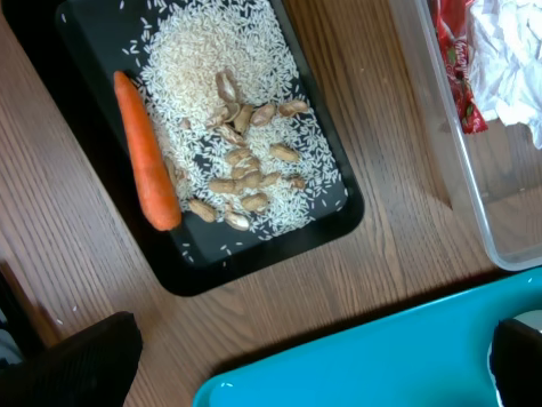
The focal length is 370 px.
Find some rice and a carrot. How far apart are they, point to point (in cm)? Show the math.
Rice: pixel (218, 34), depth: about 29.7 cm
Carrot: pixel (158, 196), depth: about 30.9 cm
Gap across the image: about 14.0 cm
Depth gap = 30.9 - 29.7 = 1.2 cm
Total distance = sqrt(gap across the image^2 + depth gap^2) = sqrt(14.0^2 + 1.2^2) = 14.1 cm
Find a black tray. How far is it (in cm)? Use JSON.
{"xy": [77, 74], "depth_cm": 30.0}
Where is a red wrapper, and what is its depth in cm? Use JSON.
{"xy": [449, 41], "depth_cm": 27.2}
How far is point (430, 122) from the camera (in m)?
0.32
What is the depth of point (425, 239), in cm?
35.4
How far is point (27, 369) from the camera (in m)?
0.06
